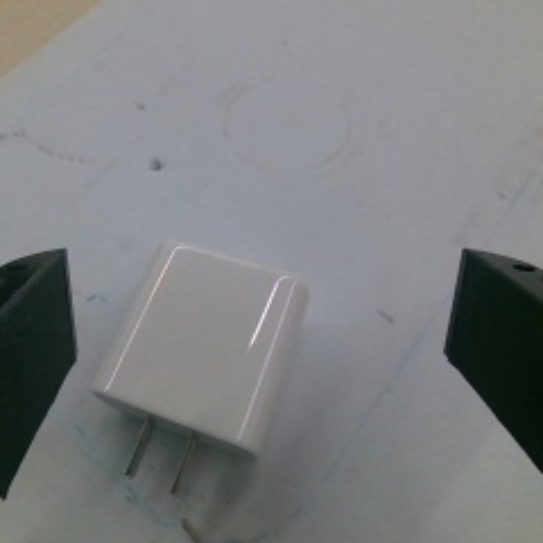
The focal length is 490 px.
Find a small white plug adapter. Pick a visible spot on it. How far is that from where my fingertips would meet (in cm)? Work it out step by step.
Where the fingertips would meet: at (259, 304), depth ~ 11.4 cm
Small white plug adapter: at (202, 345), depth ~ 12.9 cm
Ahead = object depth - fingertip depth = 12.9 - 11.4 = 1.5 cm
Right of the fingertips ~ -1.3 cm
Down from the fingertips ~ 1.2 cm
Total distance = sqrt(ahead**2 + right**2 + down**2) = sqrt(1.5**2 + (-1.3)**2 + 1.2**2) = 2.3 cm
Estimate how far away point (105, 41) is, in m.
0.22
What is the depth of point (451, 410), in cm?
14.2
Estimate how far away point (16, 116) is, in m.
0.20
